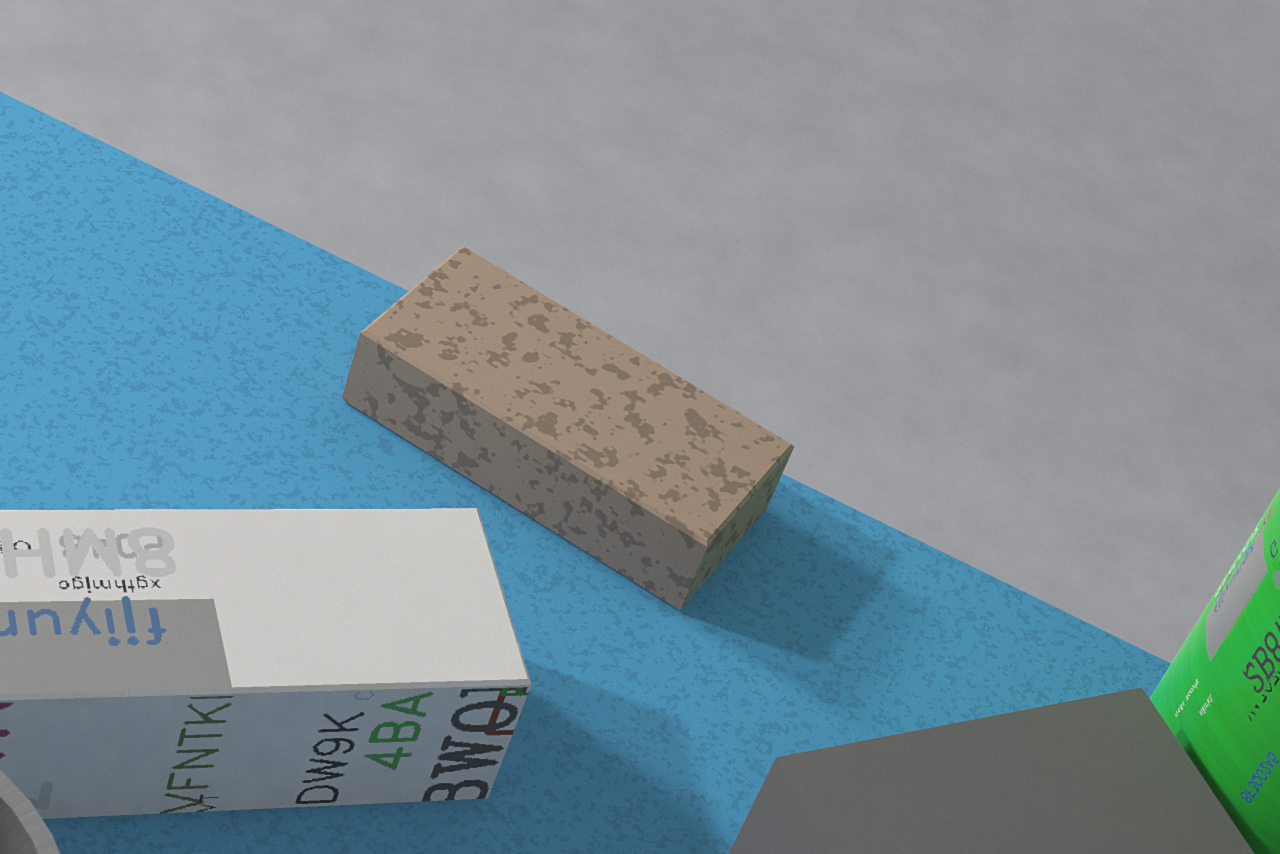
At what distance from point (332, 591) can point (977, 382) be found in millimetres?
1595

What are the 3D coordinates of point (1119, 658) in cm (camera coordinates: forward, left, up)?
(60.6, -10.7, -5.2)

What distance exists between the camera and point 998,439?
6.645 ft

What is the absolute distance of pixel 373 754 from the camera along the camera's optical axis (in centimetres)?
50.6

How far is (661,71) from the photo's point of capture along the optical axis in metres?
2.248

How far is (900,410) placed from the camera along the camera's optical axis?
2018 millimetres

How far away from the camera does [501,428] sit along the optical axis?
1.890 ft

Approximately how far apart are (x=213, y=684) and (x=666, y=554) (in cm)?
12.2

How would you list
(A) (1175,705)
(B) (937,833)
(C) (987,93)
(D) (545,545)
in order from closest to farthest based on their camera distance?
(B) (937,833), (A) (1175,705), (D) (545,545), (C) (987,93)

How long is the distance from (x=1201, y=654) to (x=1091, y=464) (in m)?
1.532

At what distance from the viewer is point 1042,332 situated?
7.008ft

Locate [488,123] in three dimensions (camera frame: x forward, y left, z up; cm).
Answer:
(213.0, 11.9, 23.8)

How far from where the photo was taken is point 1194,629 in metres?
0.533

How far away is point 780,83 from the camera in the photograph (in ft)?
7.492

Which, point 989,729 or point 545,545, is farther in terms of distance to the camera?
point 545,545

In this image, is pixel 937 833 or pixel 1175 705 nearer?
pixel 937 833

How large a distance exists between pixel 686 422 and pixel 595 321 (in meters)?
1.407
